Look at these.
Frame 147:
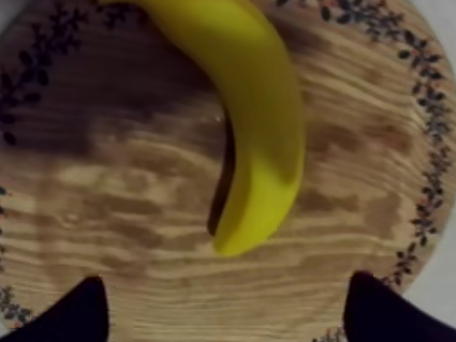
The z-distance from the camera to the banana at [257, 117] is seventeen centimetres.
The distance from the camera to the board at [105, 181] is nineteen centimetres.
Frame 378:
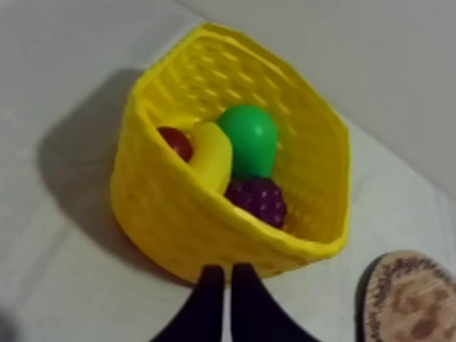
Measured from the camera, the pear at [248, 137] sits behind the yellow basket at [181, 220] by thirteen centimetres.
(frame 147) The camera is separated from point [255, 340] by twenty-seven centimetres.
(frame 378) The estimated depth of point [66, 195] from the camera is thirty centimetres.
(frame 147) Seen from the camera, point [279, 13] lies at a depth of seventeen centimetres.
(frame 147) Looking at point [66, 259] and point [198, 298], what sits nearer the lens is point [66, 259].
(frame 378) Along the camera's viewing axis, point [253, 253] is twenty-six centimetres out.
